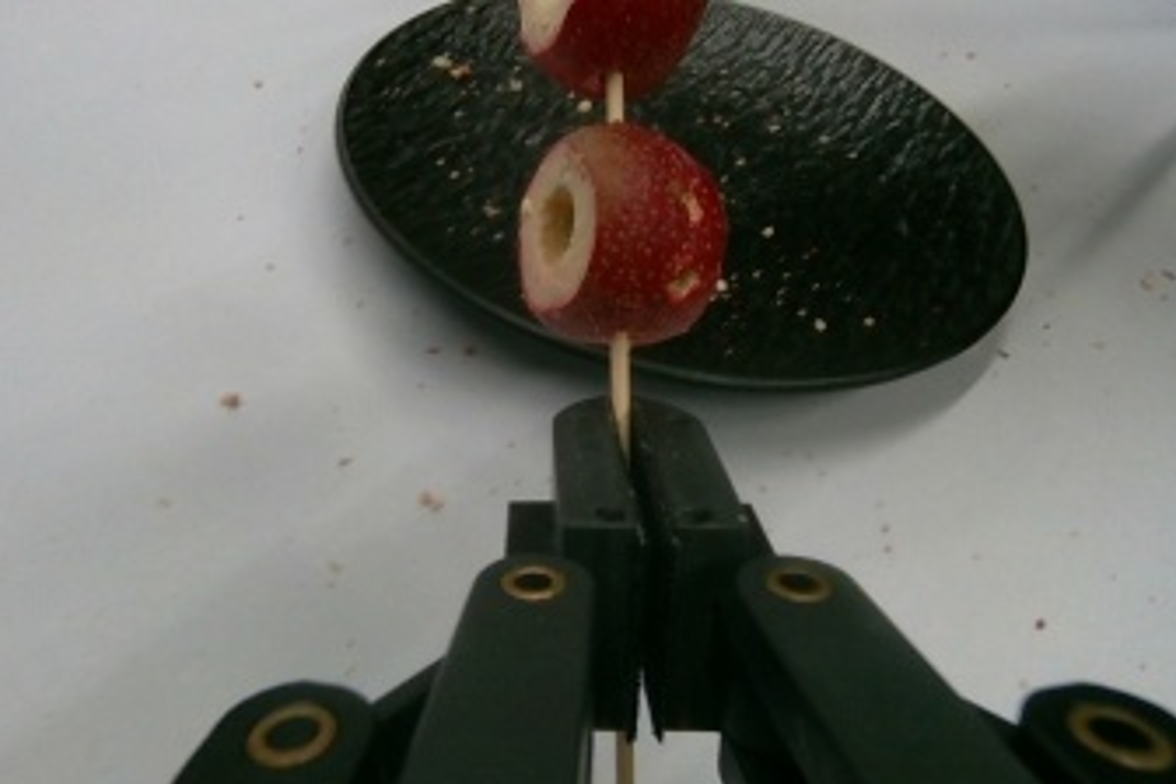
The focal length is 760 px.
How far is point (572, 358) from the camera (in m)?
0.200
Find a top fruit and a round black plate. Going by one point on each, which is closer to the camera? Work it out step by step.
Top fruit: pixel (589, 40), depth ≈ 10.2 cm
Round black plate: pixel (873, 267), depth ≈ 21.9 cm
Depths: 10.2 < 21.9
Answer: top fruit
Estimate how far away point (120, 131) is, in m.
0.239
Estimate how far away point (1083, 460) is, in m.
0.199
